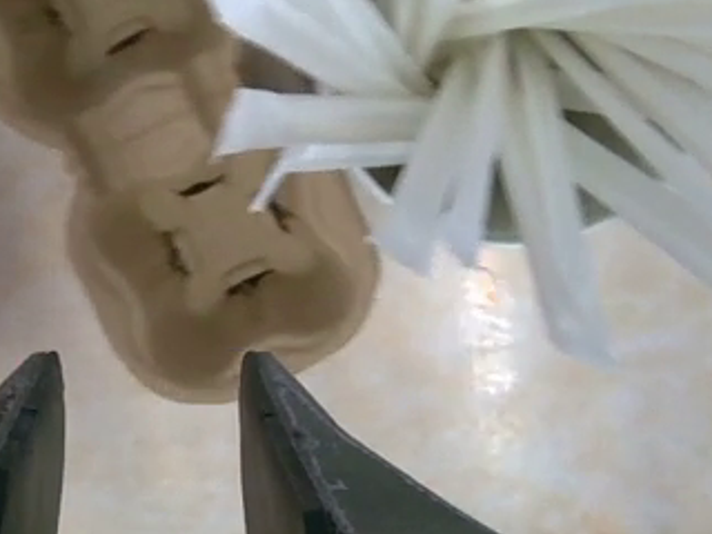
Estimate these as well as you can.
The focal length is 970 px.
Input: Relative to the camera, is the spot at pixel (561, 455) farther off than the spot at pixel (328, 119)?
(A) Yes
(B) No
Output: A
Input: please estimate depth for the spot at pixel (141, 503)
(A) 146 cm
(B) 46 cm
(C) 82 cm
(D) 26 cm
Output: B
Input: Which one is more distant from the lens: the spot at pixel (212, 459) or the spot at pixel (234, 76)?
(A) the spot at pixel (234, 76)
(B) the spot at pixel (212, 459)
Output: B
